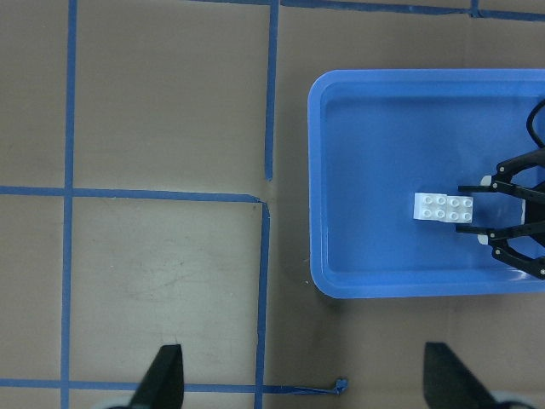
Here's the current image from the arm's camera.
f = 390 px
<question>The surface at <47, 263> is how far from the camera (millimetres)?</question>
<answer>Depth: 483 millimetres.</answer>
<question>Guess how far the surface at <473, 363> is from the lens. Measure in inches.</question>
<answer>I'd estimate 19.9 inches.</answer>
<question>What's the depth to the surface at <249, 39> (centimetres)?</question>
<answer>47.9 centimetres or so.</answer>
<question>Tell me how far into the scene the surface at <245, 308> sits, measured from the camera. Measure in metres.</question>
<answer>It's roughly 0.493 metres from the lens.</answer>
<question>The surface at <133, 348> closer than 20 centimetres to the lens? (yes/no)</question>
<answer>No</answer>
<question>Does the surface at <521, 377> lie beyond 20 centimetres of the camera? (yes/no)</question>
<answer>Yes</answer>
